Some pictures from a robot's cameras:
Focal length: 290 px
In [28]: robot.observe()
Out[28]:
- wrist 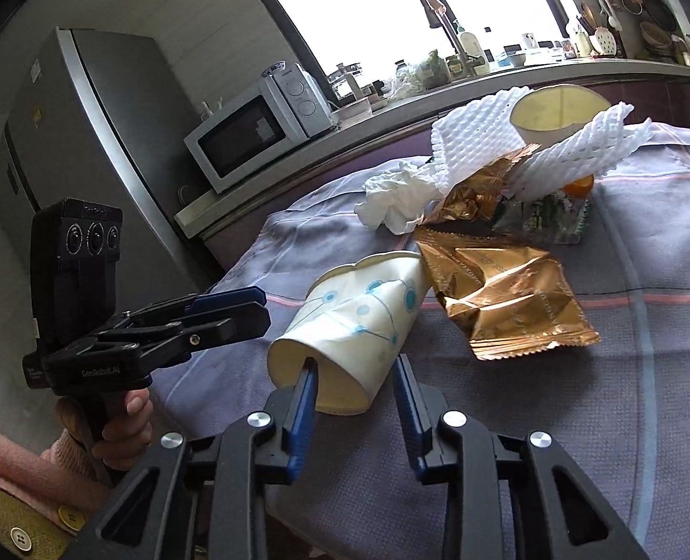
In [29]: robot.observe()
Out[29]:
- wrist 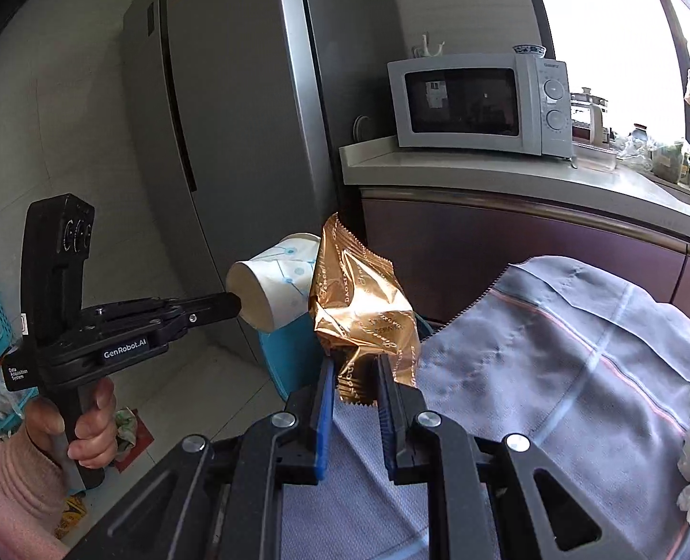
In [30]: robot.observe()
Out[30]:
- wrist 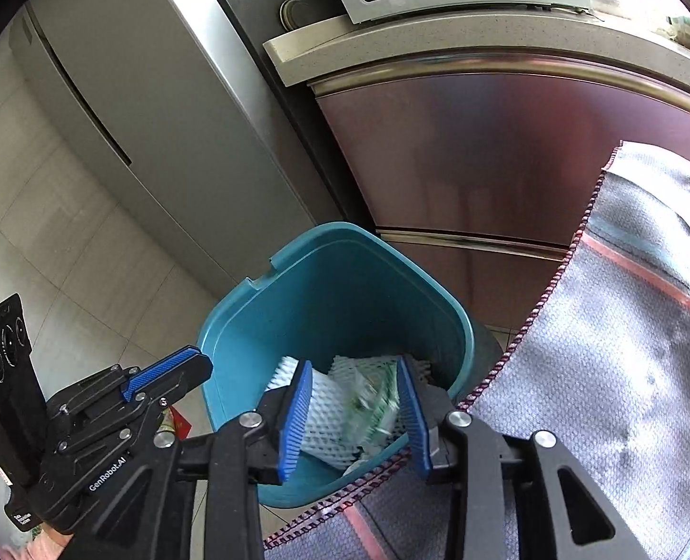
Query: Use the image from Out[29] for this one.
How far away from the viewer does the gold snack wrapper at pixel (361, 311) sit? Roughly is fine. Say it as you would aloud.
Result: One hundred thirty-four millimetres.
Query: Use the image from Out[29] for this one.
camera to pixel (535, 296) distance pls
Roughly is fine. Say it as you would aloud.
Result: Two hundred thirty-six millimetres.
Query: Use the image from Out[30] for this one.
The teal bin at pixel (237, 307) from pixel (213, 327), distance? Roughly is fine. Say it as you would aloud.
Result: Twenty-nine millimetres.
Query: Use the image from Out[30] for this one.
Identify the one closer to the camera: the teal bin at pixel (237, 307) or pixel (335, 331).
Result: The teal bin at pixel (237, 307).
